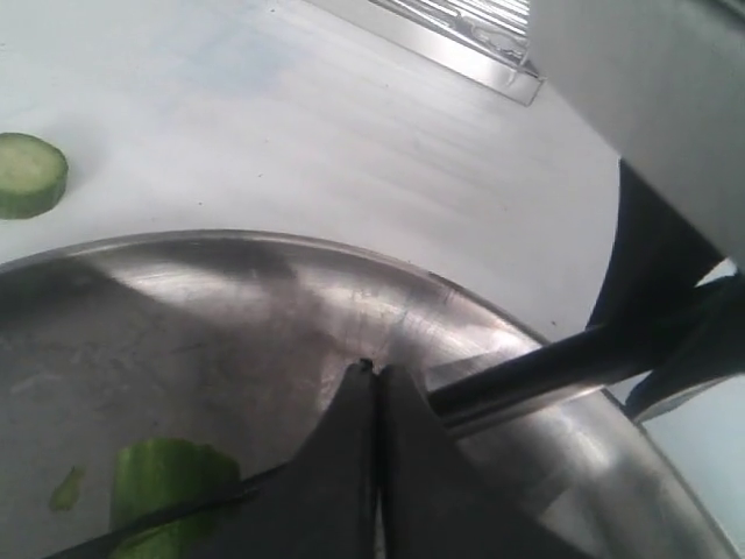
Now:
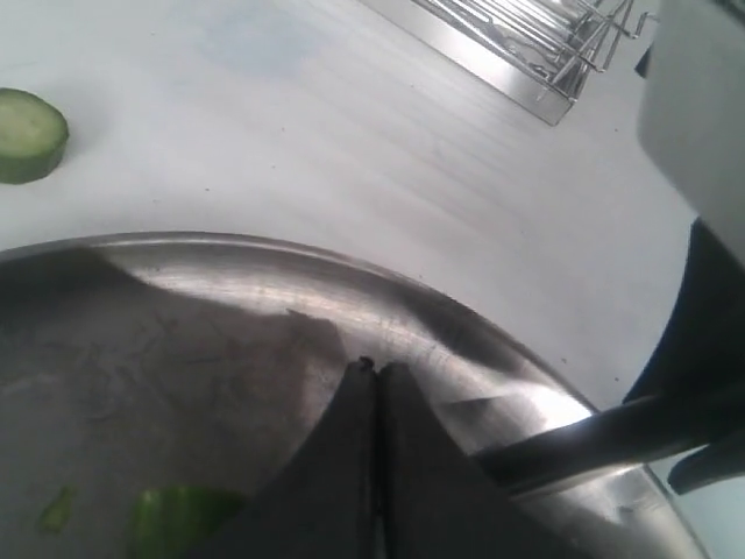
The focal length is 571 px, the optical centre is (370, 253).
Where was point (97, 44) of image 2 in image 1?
[87, 85]
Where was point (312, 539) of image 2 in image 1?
on the gripper
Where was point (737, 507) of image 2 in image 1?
[735, 442]
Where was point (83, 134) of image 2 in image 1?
[82, 167]
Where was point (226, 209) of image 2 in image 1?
[217, 218]
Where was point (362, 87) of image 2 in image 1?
[338, 93]
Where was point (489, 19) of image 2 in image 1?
[457, 12]
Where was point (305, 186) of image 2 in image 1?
[290, 189]
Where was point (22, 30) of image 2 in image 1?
[19, 81]
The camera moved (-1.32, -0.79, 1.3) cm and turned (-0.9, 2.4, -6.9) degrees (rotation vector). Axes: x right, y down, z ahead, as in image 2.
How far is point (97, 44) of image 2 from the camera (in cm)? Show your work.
Match in image 1: (87, 85)
Lens distortion: small
With the camera's turn undone = (87, 85) rotated by (0.9, -2.4, 6.9) degrees = (79, 36)
Shift in x = 79 - 97 = -18 px
Pixels from centre = 79 - 370 = -291 px
Depth = (focal length * move right - pixels from centre * move ahead) / shift = (571 * (-1.32) - (-291) * 1.3) / (-18) = (-753.72 - (-378.3)) / (-18) = -375.42 / (-18) = 20.9 cm
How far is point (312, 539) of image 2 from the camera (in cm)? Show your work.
Match in image 1: it moves with the camera, so can't triangulate
Estimated depth: about 6.1 cm
